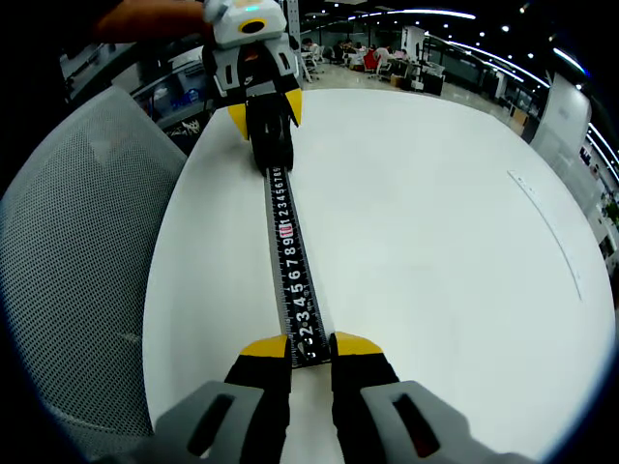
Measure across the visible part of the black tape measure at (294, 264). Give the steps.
Actual span ≈ 2.4 cm
Edge pixels: (274, 270), (307, 262)
Span in the image = √((307 - 274)² + (270 - 262)²) = 34 px
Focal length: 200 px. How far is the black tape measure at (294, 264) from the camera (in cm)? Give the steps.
Distance from the camera = focal length × actual span / span in the image = 200 × 2.4 / 34 = 14.1 cm
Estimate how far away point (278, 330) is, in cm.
12.9
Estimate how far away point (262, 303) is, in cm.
14.1
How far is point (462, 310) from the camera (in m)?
0.12
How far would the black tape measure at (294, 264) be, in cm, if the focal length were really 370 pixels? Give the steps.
Distance from the camera = focal length × actual span / span in the image = 370 × 2.4 / 34 = 26.1 cm
